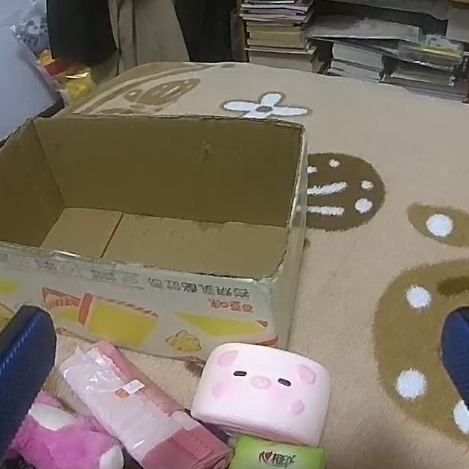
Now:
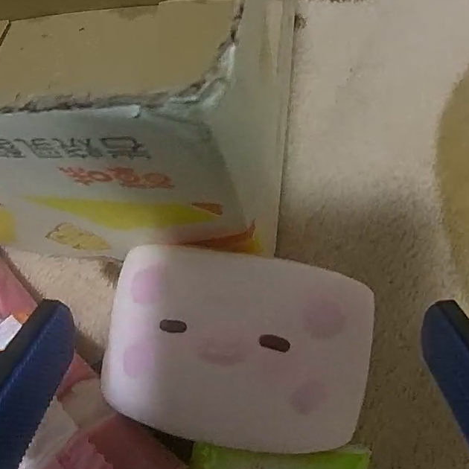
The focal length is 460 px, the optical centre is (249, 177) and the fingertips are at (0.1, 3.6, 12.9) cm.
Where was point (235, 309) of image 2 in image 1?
[267, 368]
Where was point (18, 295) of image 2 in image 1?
[137, 371]
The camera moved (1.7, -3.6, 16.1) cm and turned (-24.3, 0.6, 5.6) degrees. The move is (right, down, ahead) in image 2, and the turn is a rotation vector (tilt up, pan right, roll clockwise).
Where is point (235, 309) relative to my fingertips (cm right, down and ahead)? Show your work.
In image 1: (267, 368)
Lens distortion: too large to triangulate
Estimated depth ≈ 11.1 cm
Right of the camera = (x - centre x) · depth / focal length = (235 - 249) · 11.1 / 460 = -0.3 cm
Down from the camera = (y - centre y) · depth / focal length = (309 - 177) · 11.1 / 460 = 3.2 cm
From the fingertips = (right, down, depth) - fingertips = (-0.3, 3.2, 11.1) - (0.1, 3.6, 12.9) = (-0.4, -0.4, -1.8) cm
Between the fingers? yes
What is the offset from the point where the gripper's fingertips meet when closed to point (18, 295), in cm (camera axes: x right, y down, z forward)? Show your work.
In image 1: (137, 371)
Lens distortion: too large to triangulate
Estimated depth ≈ 15.9 cm
Right of the camera ≈ -9.0 cm
Down from the camera ≈ 4.6 cm
From the fingertips = (right, down, depth) - fingertips = (-9.0, 4.6, 15.9) - (0.1, 3.6, 12.9) = (-9.1, 1.0, 3.0) cm
Between the fingers? no
